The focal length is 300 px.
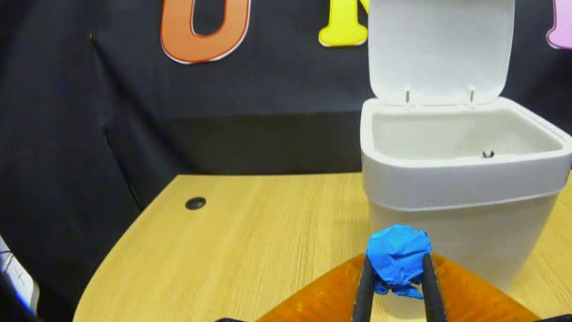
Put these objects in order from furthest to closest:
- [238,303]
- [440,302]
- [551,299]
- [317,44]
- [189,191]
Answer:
[189,191], [317,44], [238,303], [551,299], [440,302]

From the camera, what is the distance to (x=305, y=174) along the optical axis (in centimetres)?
74.4

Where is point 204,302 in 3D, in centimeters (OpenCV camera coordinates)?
(-16.4, 26.2, 42.9)

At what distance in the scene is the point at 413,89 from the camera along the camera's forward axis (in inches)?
12.63

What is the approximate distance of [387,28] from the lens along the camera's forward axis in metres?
0.284

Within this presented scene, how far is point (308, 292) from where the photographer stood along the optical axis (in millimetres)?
110

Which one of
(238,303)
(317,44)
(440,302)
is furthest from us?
(317,44)

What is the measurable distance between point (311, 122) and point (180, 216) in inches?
16.16

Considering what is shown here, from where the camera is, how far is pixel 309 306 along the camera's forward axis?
0.099 meters

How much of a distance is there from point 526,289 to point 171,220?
0.726 metres

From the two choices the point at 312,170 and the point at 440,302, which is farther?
the point at 312,170

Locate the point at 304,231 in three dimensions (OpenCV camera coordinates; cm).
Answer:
(2.9, 15.6, 56.3)

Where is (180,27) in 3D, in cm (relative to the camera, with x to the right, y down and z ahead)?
(-29.7, -34.7, 62.9)

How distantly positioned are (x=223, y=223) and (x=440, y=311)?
23.19 inches

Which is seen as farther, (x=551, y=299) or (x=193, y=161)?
(x=193, y=161)

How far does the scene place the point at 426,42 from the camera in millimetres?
283

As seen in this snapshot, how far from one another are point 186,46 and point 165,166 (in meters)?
0.373

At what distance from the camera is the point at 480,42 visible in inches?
10.36

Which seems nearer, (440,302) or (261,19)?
(440,302)

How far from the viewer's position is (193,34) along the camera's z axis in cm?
62.7

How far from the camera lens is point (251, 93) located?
0.663 m

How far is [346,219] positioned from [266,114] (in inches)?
12.72

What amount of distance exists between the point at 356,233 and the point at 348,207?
0.086m
